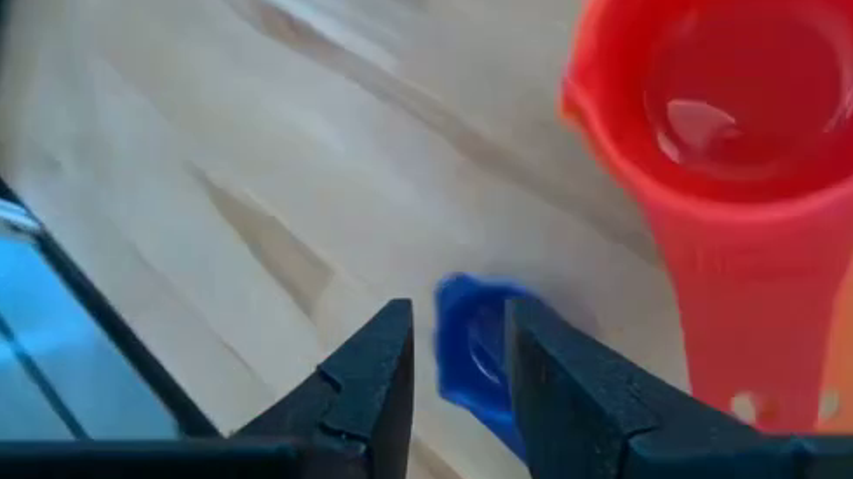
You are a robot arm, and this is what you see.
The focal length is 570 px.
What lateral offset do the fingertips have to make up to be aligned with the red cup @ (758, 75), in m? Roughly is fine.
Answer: 0.09 metres to the right
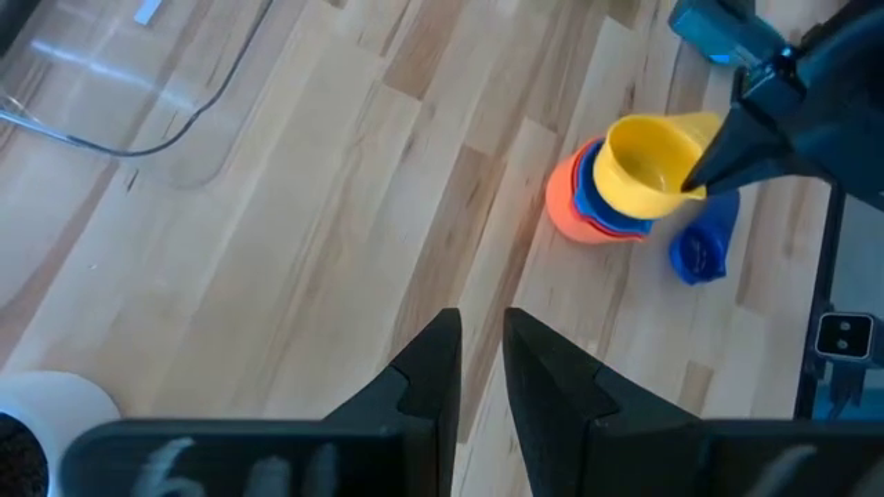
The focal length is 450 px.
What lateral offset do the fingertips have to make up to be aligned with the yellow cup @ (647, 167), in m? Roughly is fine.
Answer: 0.14 metres to the right
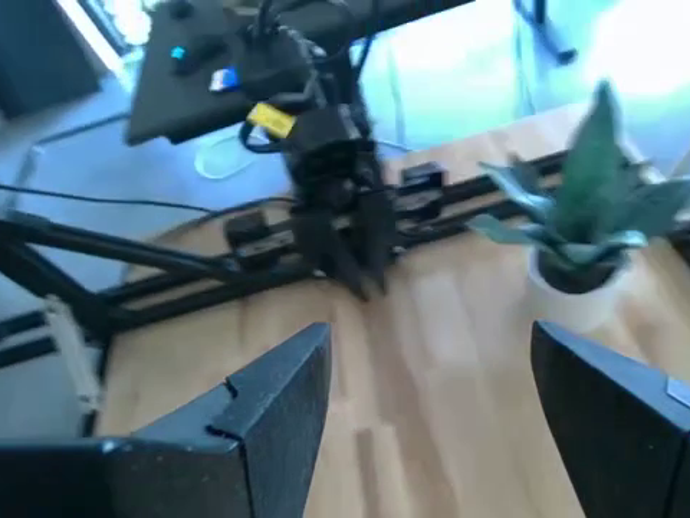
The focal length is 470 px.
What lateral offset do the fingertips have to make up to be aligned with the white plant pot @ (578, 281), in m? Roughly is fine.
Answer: 0.17 metres to the right
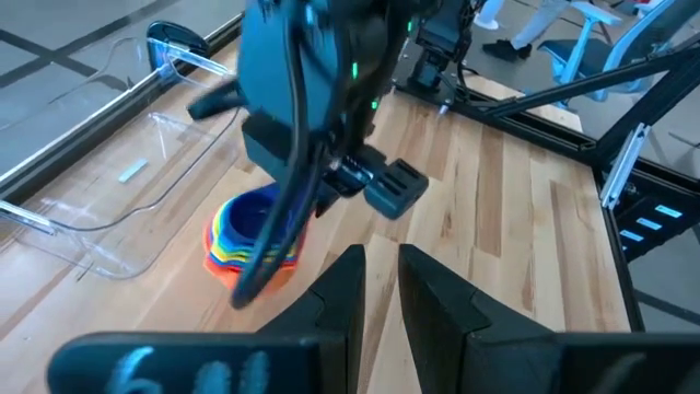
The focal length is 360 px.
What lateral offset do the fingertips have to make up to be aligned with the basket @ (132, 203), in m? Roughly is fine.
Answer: 0.26 metres to the left
